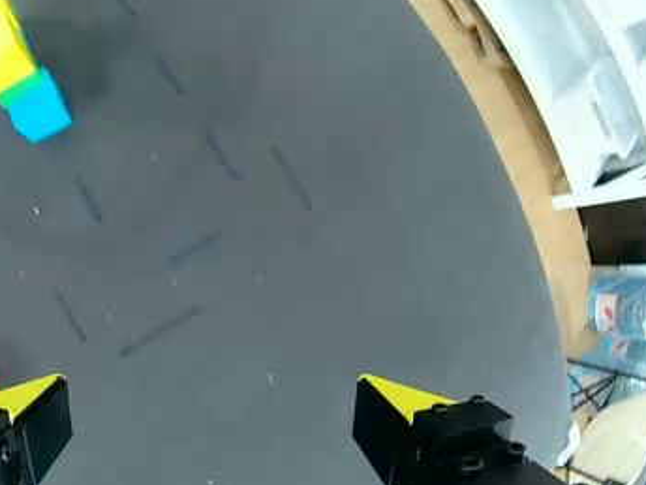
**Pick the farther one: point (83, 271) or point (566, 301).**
point (566, 301)

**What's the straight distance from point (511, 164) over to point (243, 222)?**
approx. 51.0 in

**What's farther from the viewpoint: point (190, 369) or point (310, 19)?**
point (310, 19)

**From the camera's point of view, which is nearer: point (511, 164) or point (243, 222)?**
point (243, 222)

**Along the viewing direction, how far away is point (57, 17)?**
approx. 7.7 in

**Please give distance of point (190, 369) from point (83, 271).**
approx. 3.4 in

